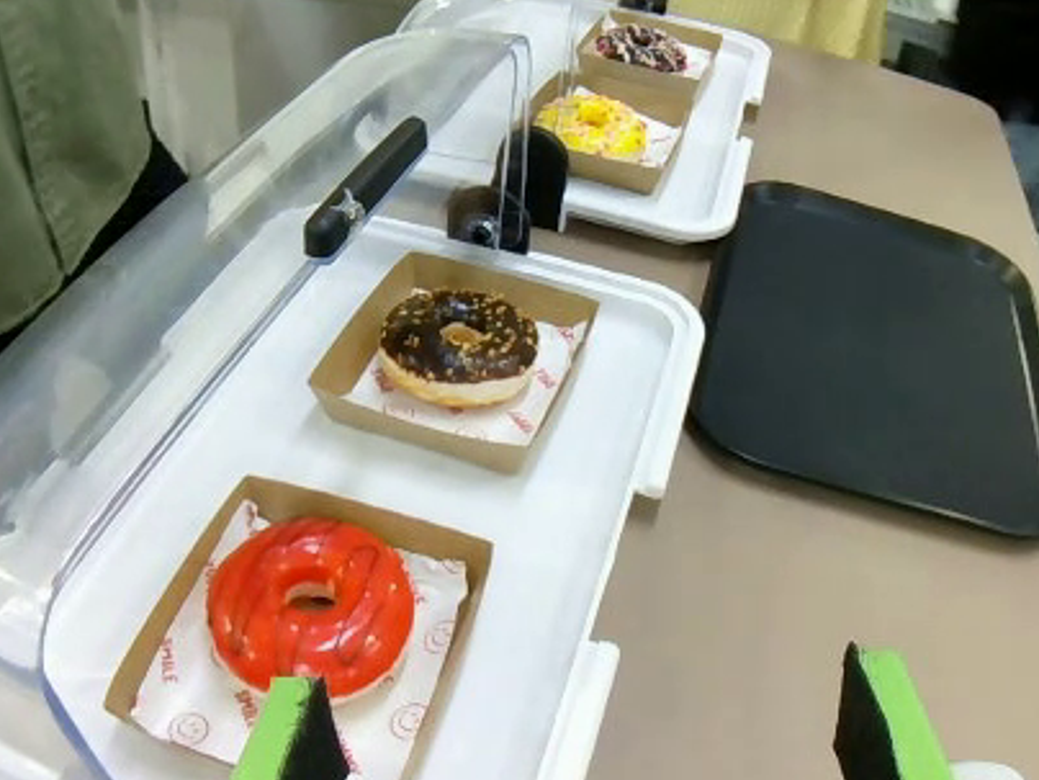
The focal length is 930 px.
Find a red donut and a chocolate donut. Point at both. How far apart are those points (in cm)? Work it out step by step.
Red donut: at (315, 595), depth ≈ 43.3 cm
Chocolate donut: at (456, 348), depth ≈ 56.5 cm
Offset in the image plane ≈ 14.0 cm
Depth offset = 56.5 - 43.3 = 13.2 cm
Distance = √(offset in the image plane² + depth offset²) = √(14.0² + 13.2²) = 19.2 cm
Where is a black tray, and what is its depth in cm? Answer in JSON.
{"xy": [873, 364], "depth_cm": 66.1}
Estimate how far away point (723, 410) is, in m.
0.61
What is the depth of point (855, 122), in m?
0.97
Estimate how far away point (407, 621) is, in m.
0.43
